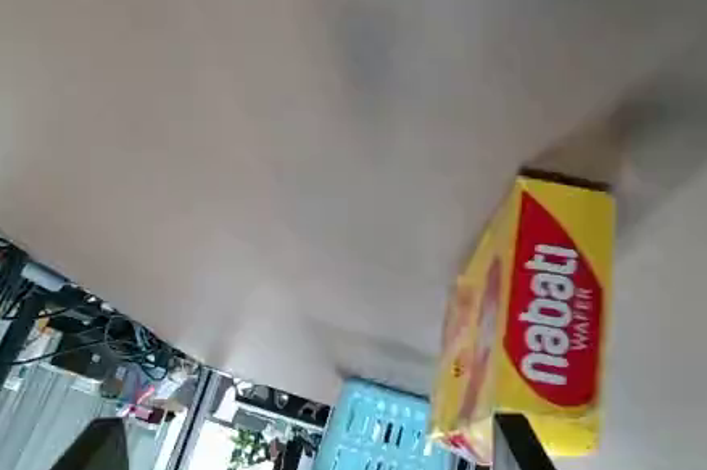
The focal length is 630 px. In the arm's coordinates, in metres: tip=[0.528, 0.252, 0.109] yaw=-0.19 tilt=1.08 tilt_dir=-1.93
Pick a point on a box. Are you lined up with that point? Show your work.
Box: pixel (529, 303)
Spot straight below the gripper: (423, 70)
Offset right in the picture ≈ 0.053 m
Offset up in the picture ≈ -0.045 m
Picture right, in the arm's axes = (cos(yaw), sin(yaw)) = (cos(-0.19), sin(-0.19)) = (0.982, -0.189)
Picture up, in the arm's axes = (-sin(yaw), cos(yaw)) = (0.189, 0.982)
Move = offset right · picture right + offset up · picture up = 0.053 · (0.982, -0.189) + (-0.045) · (0.189, 0.982) = (0.044, -0.054) m
New position = tip + move = (0.528, 0.252) + (0.044, -0.054) = (0.572, 0.198) m
Length of the move = √(0.044² + (-0.054)²) = 0.070 m
Lined up (within 0.02 m)? 0.070 ≥ 0.02, so no
